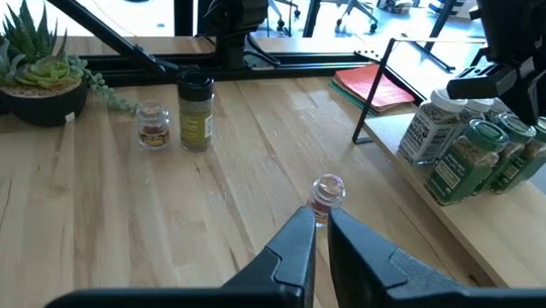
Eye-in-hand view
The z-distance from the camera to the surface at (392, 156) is 473mm.
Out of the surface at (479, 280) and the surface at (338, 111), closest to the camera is the surface at (479, 280).
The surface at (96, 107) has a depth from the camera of 513mm.
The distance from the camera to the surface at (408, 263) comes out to 65mm.
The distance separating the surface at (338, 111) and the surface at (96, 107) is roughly 406mm.
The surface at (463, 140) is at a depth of 371mm.
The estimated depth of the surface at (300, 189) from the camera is 453mm.
